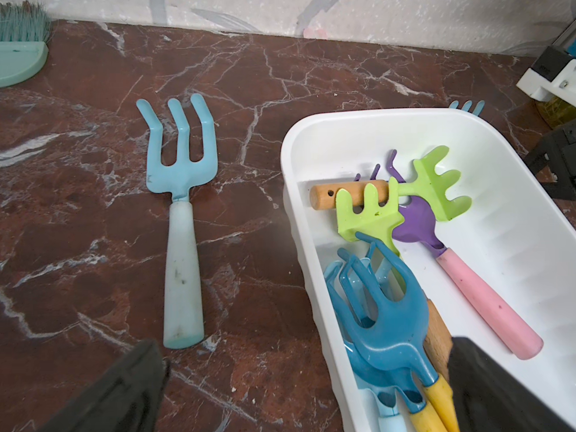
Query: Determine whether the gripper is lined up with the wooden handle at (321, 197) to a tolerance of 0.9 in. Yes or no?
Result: No
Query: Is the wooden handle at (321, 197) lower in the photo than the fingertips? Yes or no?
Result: No
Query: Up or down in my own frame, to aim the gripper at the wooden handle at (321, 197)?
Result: Down
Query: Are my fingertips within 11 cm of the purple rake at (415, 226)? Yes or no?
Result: No
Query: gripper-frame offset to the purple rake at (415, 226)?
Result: Right 4.4 in, down 3.2 in, forward 7.4 in
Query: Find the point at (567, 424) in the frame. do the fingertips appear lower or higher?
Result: Higher
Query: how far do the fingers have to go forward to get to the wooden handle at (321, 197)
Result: 6.7 in
